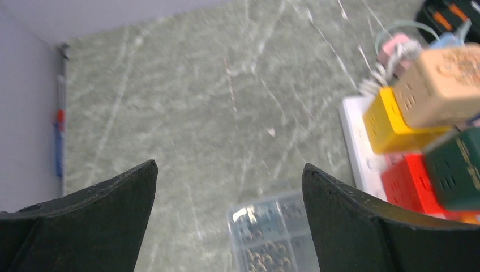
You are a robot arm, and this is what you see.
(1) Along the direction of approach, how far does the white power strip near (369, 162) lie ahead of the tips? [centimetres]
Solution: Looks like 8.7 centimeters.
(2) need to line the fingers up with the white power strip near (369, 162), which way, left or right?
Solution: Should be right.
